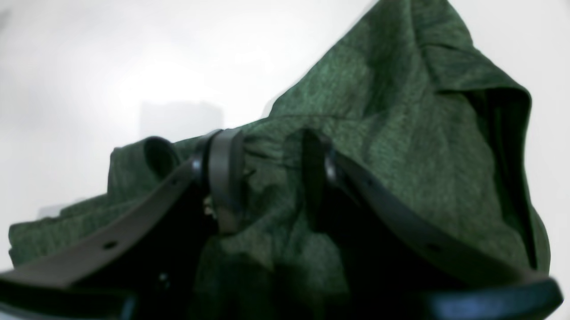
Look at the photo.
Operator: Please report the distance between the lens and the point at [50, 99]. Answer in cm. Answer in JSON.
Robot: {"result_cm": 13.0}
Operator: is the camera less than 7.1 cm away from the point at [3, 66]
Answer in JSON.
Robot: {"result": false}
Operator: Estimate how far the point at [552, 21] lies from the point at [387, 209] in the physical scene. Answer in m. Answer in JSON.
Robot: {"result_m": 0.177}
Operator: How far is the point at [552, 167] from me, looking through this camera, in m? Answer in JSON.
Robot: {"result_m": 0.145}
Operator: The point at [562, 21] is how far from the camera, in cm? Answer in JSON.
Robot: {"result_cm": 14.1}
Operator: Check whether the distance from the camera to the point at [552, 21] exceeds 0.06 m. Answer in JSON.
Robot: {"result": true}
